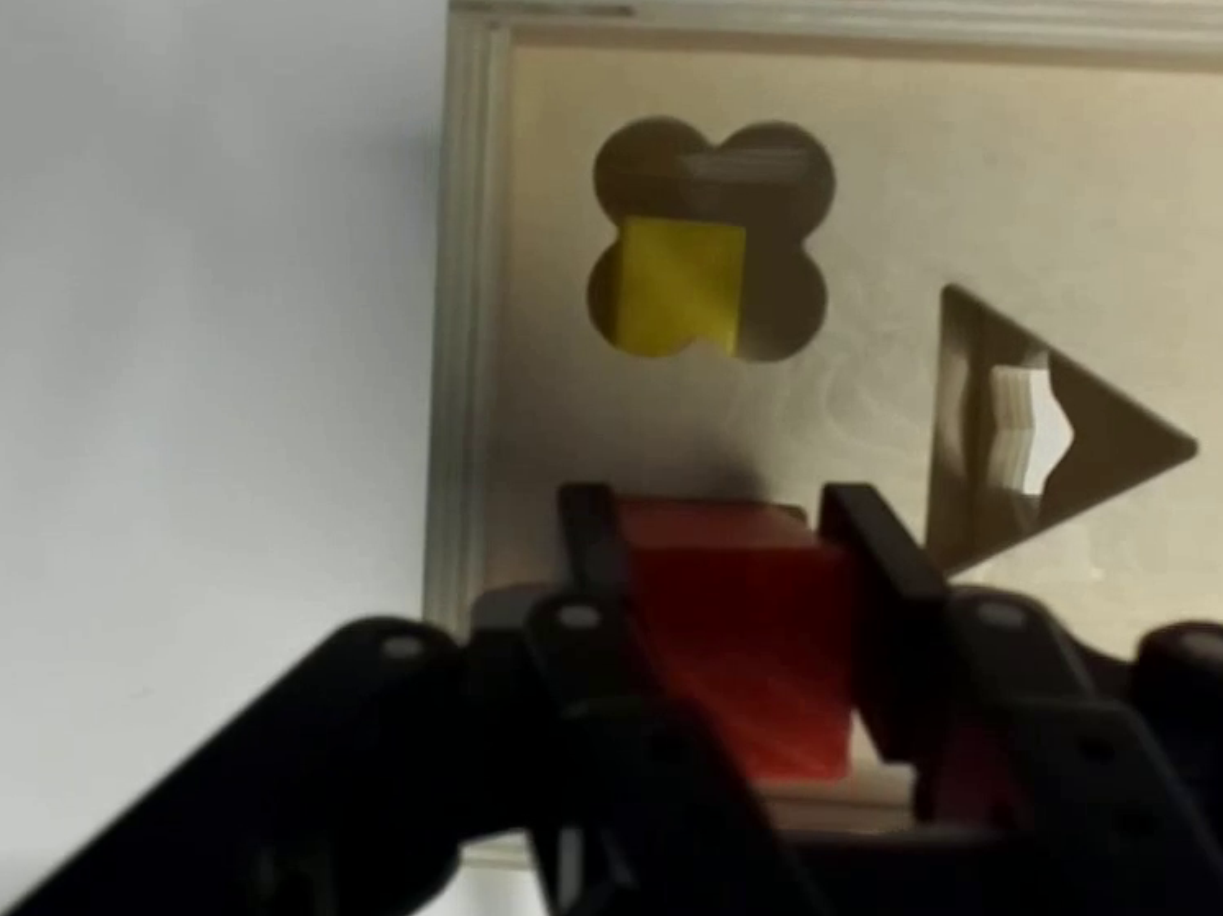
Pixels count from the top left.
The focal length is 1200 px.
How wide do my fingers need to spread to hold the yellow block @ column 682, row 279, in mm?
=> 21 mm
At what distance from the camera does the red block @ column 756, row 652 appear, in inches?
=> 5.7 in
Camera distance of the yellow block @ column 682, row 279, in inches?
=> 7.4 in
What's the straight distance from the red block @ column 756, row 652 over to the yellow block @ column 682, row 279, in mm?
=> 67 mm
